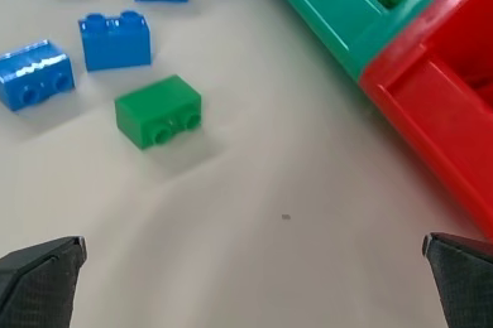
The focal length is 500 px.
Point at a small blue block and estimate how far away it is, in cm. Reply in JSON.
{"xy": [23, 76], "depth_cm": 20.8}
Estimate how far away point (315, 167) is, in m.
0.206
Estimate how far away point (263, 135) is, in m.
0.218
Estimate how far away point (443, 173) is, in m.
0.179
